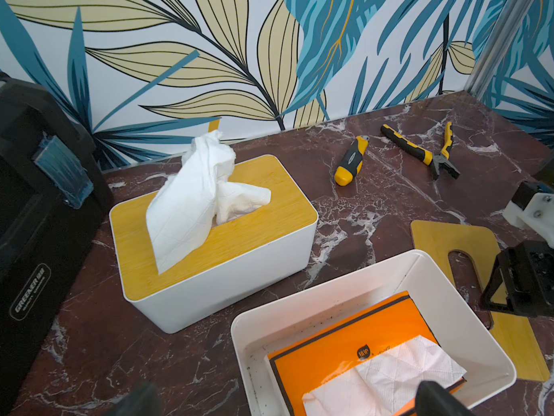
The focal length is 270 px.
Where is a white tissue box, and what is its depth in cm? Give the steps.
Position in the image: (255, 249)
Opposite edges: (121, 276), (316, 211)
Span in the image = √((316 - 121)² + (276 - 211)²) = 206 px
True span ≈ 21.0 cm
Depth = focal length · true span / span in the image = 270 · 21.0 / 206 = 27.5 cm
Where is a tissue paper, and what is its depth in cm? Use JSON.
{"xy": [352, 405], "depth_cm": 21.4}
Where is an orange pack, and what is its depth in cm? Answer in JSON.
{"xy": [304, 365], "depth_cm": 23.2}
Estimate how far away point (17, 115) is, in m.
0.279
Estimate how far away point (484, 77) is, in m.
0.682
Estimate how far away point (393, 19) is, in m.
0.525
